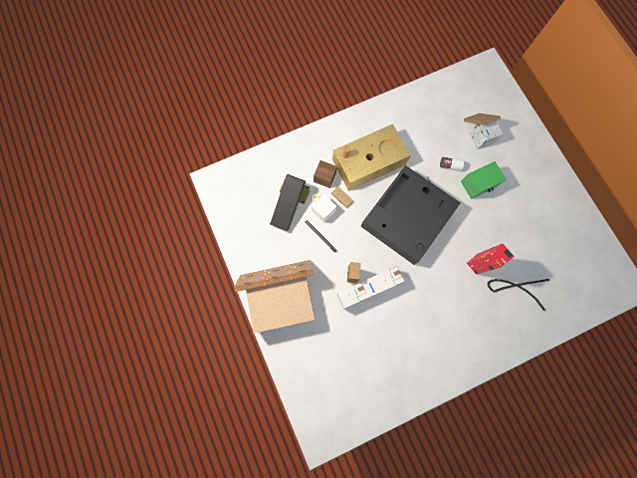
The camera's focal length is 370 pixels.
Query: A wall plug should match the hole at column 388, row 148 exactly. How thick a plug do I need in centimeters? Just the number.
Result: 4.5
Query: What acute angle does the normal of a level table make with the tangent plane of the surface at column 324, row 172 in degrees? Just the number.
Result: 89
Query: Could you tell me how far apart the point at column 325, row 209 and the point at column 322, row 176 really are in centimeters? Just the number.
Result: 7.9
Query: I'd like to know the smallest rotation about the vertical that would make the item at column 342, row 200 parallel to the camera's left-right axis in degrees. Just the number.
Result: 45
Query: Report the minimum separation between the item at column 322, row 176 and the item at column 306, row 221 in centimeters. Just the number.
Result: 9.0
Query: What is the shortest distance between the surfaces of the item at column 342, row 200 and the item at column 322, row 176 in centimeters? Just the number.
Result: 1.1
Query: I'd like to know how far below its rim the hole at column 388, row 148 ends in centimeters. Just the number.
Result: 0.8
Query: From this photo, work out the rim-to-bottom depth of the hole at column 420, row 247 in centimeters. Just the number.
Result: 0.6
